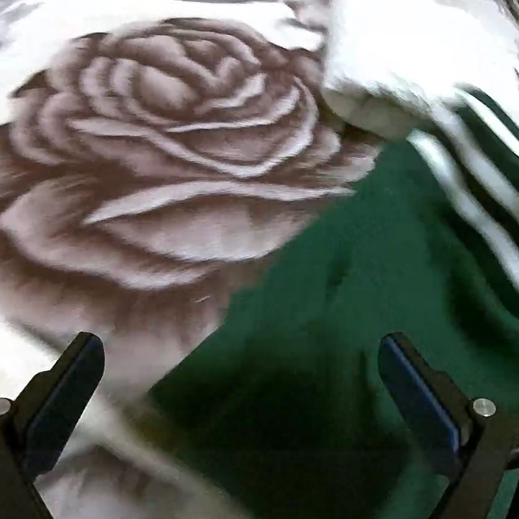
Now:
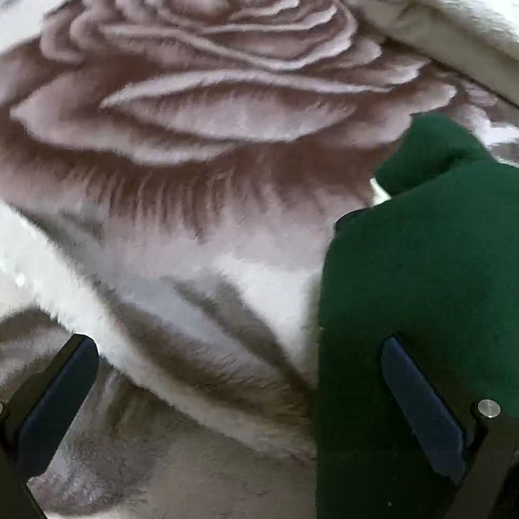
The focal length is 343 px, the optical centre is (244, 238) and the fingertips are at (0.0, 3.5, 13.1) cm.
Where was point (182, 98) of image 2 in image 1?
[160, 216]
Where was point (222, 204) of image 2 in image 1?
[205, 326]
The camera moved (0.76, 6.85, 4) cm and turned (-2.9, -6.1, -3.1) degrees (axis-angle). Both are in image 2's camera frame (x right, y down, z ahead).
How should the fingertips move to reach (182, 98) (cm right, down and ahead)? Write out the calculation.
In image 1: (160, 216)
Lens distortion: too large to triangulate
Estimated depth: about 23.2 cm
Right of the camera: about -4.5 cm
Down from the camera: about -10.2 cm
From the fingertips = (right, down, depth) - fingertips = (-4.5, -10.2, 23.2) - (0.0, 3.5, 13.1) = (-4.5, -13.7, 10.1) cm
Would the fingertips close on that exact spot? no
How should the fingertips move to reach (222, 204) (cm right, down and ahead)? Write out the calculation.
In image 1: (205, 326)
Lens distortion: small
With the camera's turn undone = (205, 326) rotated by (2.9, 6.1, 3.1) degrees = (238, 306)
Disparity in y = 306 - 204 = 102 px
Pixels from centre = 306 - 238 = 68 px
Depth = (focal length * move down - pixels from centre * move ahead) / disparity = (343 * 6.85 - 68 * 4) / 102 = (2349.55 - 272) / 102 = 2077.55 / 102 = 20.4 cm
Right of the camera = (x - centre x) * depth / focal length = (222 - 244) * 20.4 / 343 = -1.3 cm
Down from the camera = (y - centre y) * depth / focal length = (204 - 238) * 20.4 / 343 = -2.0 cm
From the fingertips = (right, down, depth) - fingertips = (-1.3, -2.0, 20.4) - (0.0, 3.5, 13.1) = (-1.3, -5.5, 7.3) cm
Would the fingertips close on that exact spot? no
